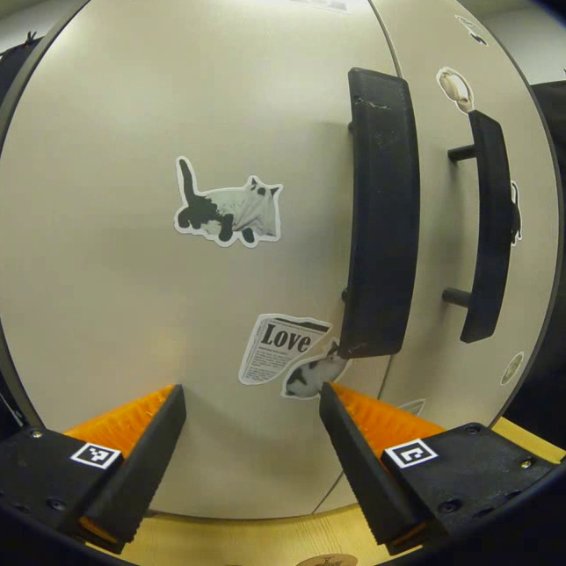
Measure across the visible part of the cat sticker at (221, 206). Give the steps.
True span ≈ 5.2 cm
Opposite edges: (180, 195), (281, 223)
Span in pixels = √((281 − 180)² + (223 − 195)²) = 105 px
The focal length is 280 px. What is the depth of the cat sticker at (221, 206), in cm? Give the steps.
Distance = focal length × true span / span in pixels = 280 × 5.2 / 105 = 13.9 cm
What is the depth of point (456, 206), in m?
0.146
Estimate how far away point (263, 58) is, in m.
0.124
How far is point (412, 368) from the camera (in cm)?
15.7
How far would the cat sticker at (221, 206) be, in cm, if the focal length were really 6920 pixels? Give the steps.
Distance = focal length × true span / span in pixels = 6920 × 5.2 / 105 = 342.7 cm
